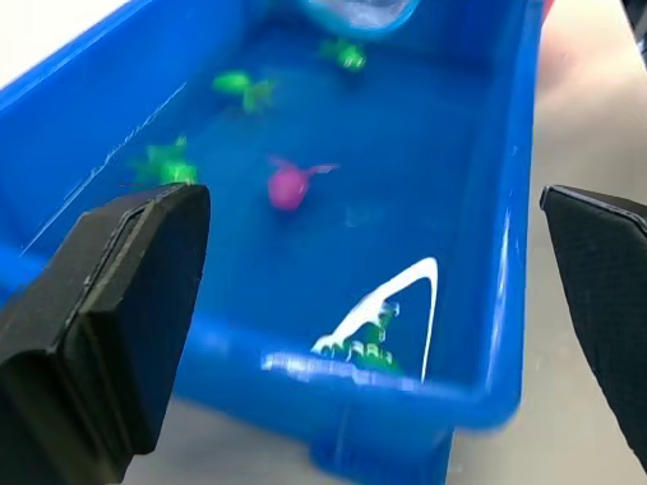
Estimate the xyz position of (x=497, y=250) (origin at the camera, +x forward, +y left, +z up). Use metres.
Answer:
(0.153, -0.054, -0.002)

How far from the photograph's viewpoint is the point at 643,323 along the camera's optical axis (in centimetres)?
6.7

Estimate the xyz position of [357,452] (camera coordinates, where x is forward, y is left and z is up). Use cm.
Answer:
(16.3, -1.1, -6.8)

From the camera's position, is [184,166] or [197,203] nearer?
[197,203]

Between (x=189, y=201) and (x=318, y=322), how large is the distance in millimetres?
124

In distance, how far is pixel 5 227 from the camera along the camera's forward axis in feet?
0.66

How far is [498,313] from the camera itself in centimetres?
13.7

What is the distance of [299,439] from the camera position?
176mm

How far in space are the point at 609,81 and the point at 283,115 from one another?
0.26 m

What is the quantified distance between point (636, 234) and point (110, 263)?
7.2 centimetres

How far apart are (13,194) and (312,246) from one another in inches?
4.75

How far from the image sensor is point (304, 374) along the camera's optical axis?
4.92 inches

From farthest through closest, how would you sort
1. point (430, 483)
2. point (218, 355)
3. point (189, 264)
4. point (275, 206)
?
point (275, 206) → point (430, 483) → point (218, 355) → point (189, 264)

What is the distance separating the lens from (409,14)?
28.6 cm

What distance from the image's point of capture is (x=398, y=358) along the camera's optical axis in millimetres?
192

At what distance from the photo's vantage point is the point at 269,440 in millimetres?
176

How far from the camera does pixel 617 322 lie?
74 millimetres

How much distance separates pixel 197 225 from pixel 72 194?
16.3 centimetres

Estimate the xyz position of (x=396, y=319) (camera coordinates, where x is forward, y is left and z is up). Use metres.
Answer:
(0.202, -0.029, -0.031)

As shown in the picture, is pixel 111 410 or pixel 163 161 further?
pixel 163 161

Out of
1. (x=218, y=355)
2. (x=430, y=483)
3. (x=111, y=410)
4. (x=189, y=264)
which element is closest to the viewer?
(x=111, y=410)

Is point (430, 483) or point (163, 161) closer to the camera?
point (430, 483)

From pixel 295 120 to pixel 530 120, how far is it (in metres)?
0.14
